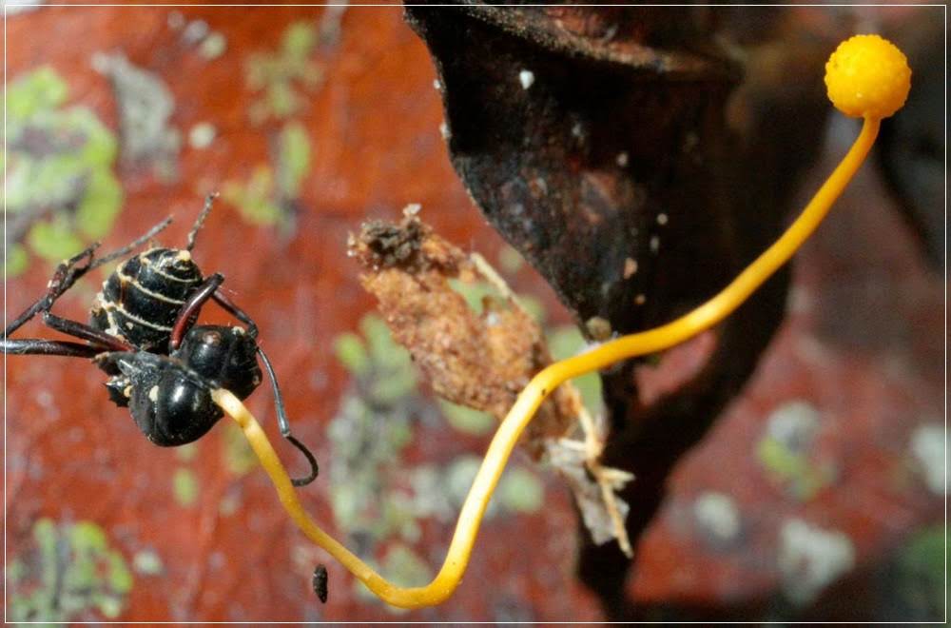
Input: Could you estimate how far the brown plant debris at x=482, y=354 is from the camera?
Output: approximately 3.4 centimetres
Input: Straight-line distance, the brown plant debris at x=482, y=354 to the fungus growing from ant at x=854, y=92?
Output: approximately 1.0 centimetres
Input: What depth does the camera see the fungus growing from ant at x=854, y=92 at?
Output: approximately 3.0 centimetres
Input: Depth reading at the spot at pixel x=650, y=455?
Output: approximately 3.8 centimetres
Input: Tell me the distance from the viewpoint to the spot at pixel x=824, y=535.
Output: approximately 4.9 centimetres
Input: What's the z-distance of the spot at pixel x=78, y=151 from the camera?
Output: approximately 4.0 centimetres
